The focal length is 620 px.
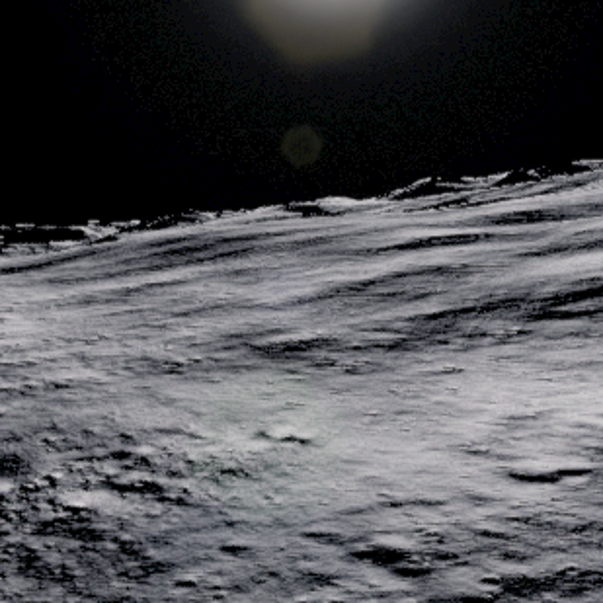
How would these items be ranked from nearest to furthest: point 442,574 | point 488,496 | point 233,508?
1. point 442,574
2. point 488,496
3. point 233,508

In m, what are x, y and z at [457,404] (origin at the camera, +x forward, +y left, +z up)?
(22.27, -5.36, -3.40)

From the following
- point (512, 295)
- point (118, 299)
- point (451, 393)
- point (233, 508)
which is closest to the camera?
point (233, 508)

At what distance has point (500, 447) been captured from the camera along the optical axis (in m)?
18.3

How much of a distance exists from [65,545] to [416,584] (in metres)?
8.98

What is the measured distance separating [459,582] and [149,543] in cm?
758

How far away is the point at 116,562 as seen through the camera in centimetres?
1566

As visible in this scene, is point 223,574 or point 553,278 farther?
point 553,278

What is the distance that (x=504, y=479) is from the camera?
16.5m

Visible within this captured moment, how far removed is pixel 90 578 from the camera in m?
15.2

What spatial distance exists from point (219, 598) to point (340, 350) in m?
18.8

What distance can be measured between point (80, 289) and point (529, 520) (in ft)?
220

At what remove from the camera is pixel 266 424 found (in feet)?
75.4

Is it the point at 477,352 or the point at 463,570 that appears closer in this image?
the point at 463,570

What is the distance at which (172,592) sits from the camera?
14.1 meters

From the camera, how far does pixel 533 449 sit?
1788 centimetres

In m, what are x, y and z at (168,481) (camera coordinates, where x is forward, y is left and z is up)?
(19.44, 3.94, -5.17)

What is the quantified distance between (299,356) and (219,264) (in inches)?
1958

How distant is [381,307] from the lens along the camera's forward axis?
132 ft

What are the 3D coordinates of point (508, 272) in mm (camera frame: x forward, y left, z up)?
(45388, -14921, 2323)

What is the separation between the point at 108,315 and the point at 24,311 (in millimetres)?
12770

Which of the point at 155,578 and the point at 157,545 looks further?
the point at 157,545

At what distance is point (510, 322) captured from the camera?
105ft
